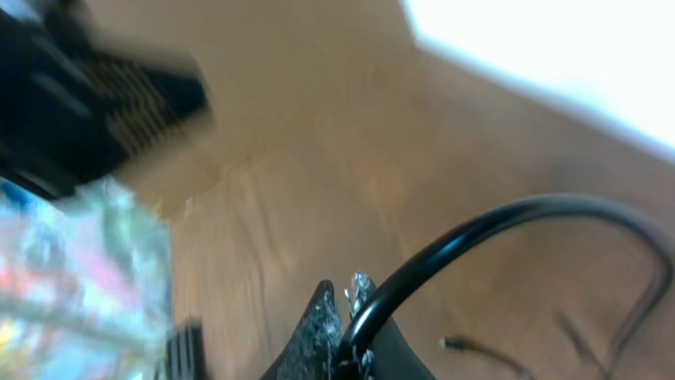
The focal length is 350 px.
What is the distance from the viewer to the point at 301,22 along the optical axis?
2.497 feet

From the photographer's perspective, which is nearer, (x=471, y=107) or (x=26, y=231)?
(x=471, y=107)

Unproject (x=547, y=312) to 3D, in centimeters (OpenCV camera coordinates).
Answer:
(24.4, 14.2, 40.5)

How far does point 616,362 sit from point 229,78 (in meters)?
0.791

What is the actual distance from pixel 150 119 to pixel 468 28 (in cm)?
66.6

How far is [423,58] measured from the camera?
0.812 m

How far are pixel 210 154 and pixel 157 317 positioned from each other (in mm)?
630

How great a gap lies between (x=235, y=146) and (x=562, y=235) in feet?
2.329

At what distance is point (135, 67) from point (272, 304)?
19.65 inches

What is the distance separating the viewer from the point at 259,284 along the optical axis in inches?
25.34

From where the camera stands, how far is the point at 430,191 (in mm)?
582

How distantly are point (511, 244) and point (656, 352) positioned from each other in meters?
0.172

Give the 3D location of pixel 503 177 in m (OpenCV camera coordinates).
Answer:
(0.253, -0.019, 0.534)

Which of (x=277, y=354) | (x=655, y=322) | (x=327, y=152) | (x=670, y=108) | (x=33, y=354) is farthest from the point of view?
(x=33, y=354)

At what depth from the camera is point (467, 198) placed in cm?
54.3

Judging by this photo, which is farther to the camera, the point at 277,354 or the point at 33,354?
the point at 33,354

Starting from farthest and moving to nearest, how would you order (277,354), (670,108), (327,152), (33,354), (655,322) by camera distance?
(33,354), (327,152), (277,354), (670,108), (655,322)

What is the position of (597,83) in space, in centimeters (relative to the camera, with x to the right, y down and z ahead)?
(36.2, -14.8, 48.2)

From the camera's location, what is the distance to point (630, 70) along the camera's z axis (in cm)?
42.6

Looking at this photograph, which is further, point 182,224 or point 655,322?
point 182,224

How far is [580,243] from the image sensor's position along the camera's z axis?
0.430 metres

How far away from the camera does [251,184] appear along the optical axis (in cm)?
84.4

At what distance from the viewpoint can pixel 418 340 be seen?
0.453 metres
